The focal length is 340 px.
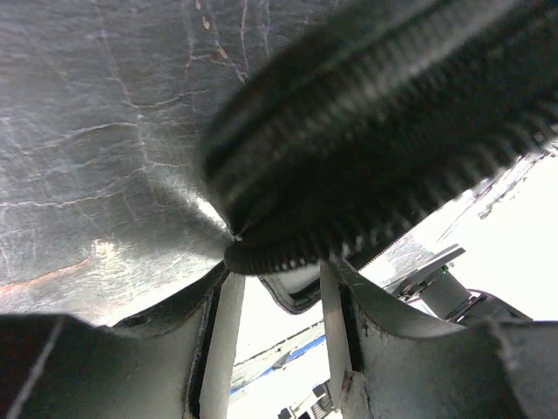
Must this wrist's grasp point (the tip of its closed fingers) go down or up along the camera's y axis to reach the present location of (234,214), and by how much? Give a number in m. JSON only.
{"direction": "up", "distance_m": 0.017}

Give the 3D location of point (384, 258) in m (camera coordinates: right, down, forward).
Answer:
(0.095, 0.045, 0.321)

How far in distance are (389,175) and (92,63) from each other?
0.218 feet

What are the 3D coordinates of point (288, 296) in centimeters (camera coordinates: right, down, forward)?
(0.2, 4.8, 19.0)

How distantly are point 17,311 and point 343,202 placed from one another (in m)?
0.098

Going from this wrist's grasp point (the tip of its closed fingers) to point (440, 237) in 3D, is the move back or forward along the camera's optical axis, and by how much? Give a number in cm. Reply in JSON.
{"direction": "forward", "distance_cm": 26.6}

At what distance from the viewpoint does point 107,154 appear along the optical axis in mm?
79

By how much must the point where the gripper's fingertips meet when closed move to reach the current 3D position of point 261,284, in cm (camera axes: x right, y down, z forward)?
(-1.0, 2.0, 3.2)

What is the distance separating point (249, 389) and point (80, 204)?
0.358 metres

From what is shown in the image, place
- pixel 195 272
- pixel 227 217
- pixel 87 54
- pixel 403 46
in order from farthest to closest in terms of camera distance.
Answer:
pixel 195 272 > pixel 227 217 > pixel 403 46 > pixel 87 54

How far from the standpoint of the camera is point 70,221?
0.283 ft

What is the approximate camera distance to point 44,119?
0.066 meters

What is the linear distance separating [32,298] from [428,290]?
1.737 feet

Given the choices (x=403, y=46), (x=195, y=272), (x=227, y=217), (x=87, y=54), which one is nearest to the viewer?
(x=87, y=54)

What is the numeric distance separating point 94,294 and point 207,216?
0.045 metres

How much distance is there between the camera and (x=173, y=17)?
6.6 cm

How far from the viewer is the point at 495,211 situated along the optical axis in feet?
1.778

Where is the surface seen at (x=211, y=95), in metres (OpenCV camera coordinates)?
(-0.018, -0.028, 0.084)

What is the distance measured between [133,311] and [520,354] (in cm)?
13.3

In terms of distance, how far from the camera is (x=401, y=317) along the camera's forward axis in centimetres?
7.4

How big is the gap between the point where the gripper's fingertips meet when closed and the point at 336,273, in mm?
46

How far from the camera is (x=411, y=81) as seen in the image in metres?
0.086

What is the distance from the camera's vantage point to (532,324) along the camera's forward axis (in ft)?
0.109

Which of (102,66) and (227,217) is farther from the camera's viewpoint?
(227,217)

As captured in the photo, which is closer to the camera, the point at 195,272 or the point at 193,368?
the point at 193,368

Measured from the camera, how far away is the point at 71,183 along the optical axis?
0.079m
